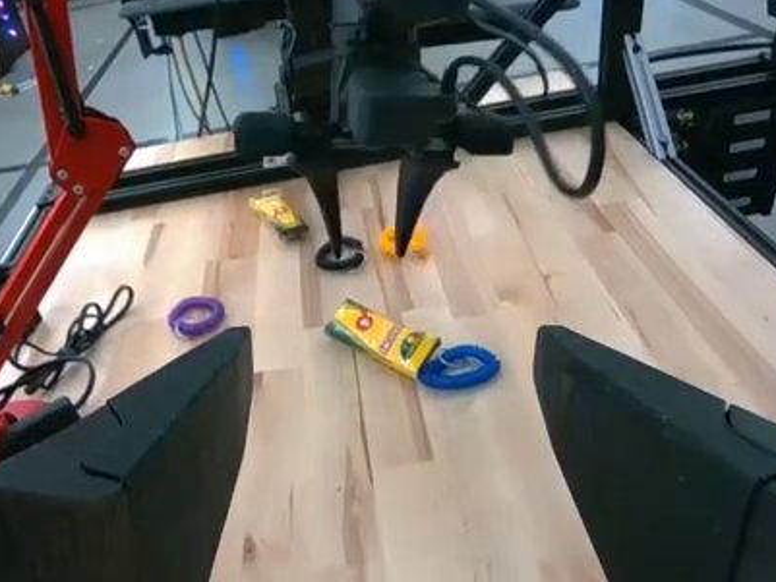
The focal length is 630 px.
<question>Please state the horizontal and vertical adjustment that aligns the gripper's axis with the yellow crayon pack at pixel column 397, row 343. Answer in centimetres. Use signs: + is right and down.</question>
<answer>(3, 19)</answer>
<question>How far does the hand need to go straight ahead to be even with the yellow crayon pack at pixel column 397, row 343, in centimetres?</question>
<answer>34</answer>
